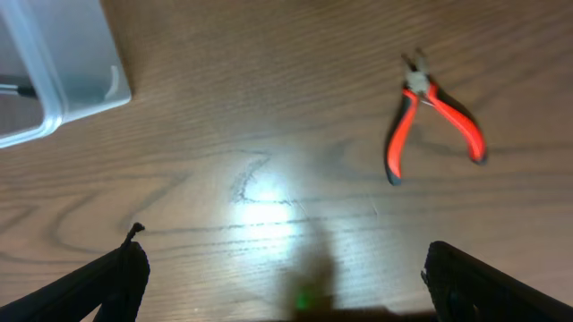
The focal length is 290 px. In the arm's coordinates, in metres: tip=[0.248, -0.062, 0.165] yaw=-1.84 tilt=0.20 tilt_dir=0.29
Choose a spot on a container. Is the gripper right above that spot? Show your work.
Container: pixel (63, 75)
Spot straight below the gripper: (305, 148)
Offset right in the picture ≈ -0.157 m
Offset up in the picture ≈ 0.062 m
Picture right, in the arm's axes = (cos(yaw), sin(yaw)) = (cos(-1.84), sin(-1.84)) = (-0.266, -0.964)
Picture up, in the arm's axes = (-sin(yaw), cos(yaw)) = (0.964, -0.266)
Move = offset right · picture right + offset up · picture up = -0.157 · (-0.266, -0.964) + 0.062 · (0.964, -0.266) = (0.102, 0.135) m
Goal = tip + move = (0.248, -0.062) + (0.102, 0.135) = (0.350, 0.073) m
Length of the move = √(0.102² + 0.135²) = 0.169 m
Lined up (within 0.02 m)? 0.169 ≥ 0.02, so no
